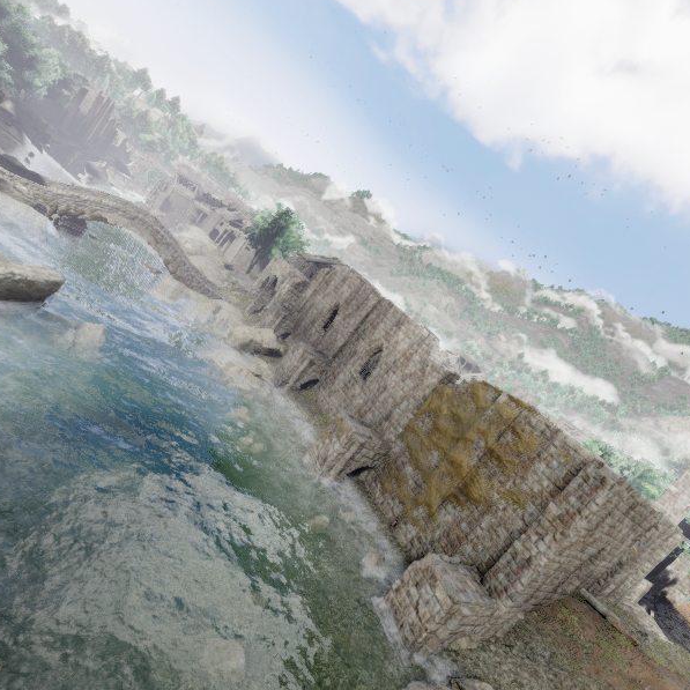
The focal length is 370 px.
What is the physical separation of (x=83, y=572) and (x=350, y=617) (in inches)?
359

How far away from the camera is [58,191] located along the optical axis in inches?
1172

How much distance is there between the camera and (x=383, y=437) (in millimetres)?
23079

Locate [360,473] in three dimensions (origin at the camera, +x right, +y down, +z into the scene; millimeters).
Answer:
(961, 7930, 23033)

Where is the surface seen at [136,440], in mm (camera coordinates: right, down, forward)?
(-9150, 4218, 16651)

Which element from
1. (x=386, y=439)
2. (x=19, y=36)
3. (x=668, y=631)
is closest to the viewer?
(x=386, y=439)

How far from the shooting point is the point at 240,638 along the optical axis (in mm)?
10951

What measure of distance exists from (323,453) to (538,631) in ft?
42.5

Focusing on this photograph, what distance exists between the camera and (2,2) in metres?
42.8

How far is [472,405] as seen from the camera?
65.3 ft

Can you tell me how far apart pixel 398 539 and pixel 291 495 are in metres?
5.98

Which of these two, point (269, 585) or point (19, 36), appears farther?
point (19, 36)

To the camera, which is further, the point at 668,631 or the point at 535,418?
the point at 668,631

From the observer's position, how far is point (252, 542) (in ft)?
49.7

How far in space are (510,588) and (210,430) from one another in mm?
15816

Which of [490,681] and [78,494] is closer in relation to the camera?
[78,494]

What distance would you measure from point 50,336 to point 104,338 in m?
2.23

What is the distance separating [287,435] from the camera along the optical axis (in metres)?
23.8

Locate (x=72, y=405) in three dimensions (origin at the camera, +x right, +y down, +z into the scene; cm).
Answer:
(-1161, 255, 1616)

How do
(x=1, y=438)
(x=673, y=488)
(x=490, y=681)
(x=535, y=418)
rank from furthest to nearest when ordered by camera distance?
1. (x=673, y=488)
2. (x=535, y=418)
3. (x=490, y=681)
4. (x=1, y=438)

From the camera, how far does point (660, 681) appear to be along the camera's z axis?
15903 millimetres

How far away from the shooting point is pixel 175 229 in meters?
64.3

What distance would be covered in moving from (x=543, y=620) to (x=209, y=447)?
18.0m
